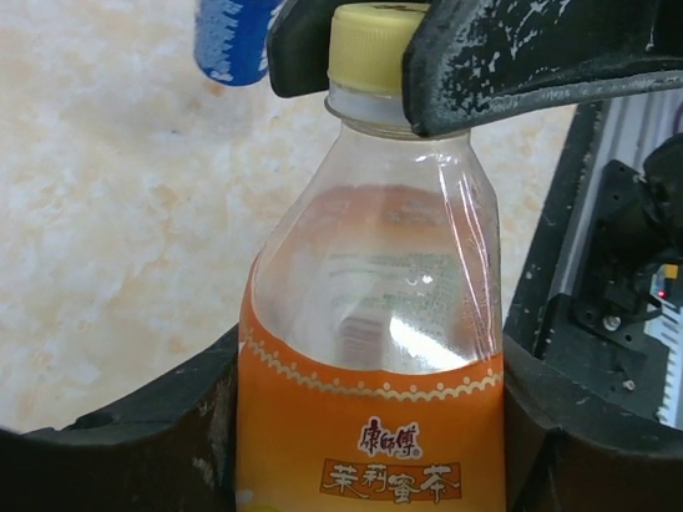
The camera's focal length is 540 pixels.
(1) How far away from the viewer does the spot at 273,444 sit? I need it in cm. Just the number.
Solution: 9.3
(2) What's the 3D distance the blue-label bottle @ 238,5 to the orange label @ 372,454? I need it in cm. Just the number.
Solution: 29.9
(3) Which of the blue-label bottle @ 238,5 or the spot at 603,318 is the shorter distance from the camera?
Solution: blue-label bottle @ 238,5
